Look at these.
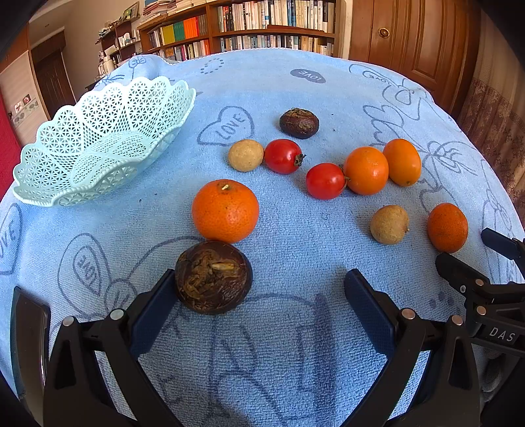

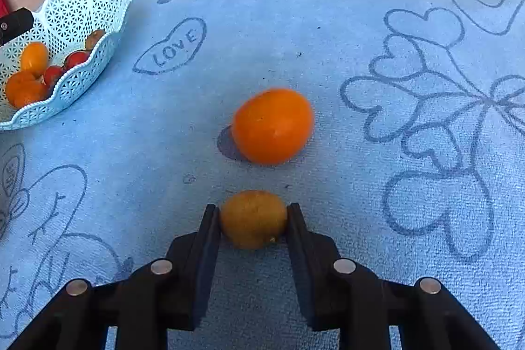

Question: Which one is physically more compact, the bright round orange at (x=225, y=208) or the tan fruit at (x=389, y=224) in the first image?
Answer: The tan fruit.

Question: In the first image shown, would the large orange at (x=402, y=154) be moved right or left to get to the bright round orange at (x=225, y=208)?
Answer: Left.

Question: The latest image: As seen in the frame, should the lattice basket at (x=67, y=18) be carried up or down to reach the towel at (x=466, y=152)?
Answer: Down.

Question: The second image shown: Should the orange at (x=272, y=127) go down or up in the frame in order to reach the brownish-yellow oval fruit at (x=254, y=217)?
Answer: Down.

